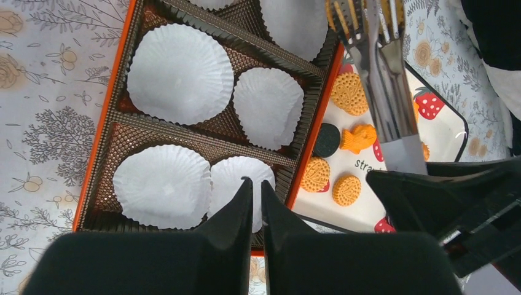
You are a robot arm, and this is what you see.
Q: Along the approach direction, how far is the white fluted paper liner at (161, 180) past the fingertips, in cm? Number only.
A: 7.2
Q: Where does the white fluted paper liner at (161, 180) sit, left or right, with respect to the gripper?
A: left
